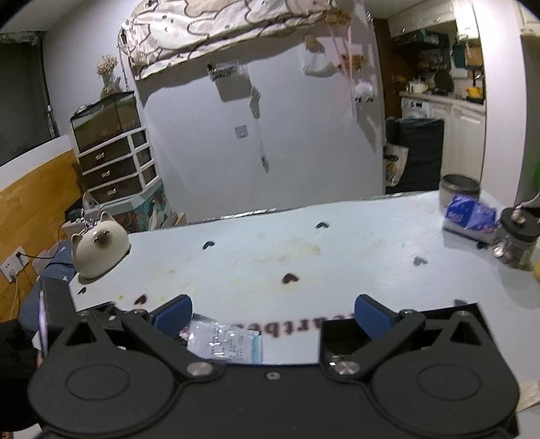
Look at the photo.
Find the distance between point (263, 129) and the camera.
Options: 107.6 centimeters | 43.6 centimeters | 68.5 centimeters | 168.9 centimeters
107.6 centimeters
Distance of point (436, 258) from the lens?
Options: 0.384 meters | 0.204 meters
0.384 meters
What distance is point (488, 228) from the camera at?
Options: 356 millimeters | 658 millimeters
356 millimeters
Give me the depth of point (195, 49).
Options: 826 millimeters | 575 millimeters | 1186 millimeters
826 millimeters
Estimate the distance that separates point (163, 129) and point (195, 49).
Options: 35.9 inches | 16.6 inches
16.6 inches
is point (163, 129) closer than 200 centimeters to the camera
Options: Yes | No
Yes
